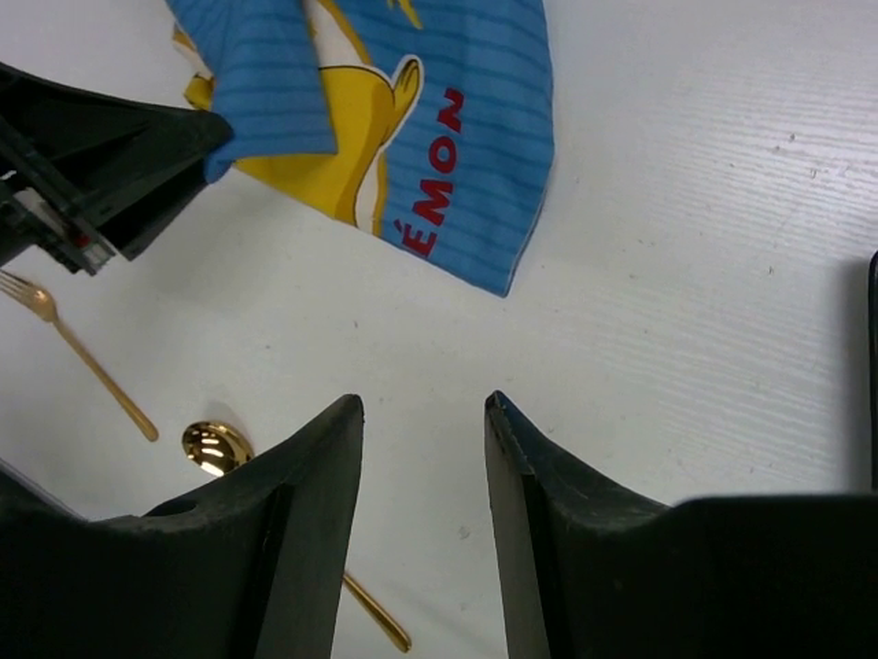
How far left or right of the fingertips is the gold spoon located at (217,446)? left 0.147 metres
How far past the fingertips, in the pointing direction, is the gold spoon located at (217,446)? 0.097 metres
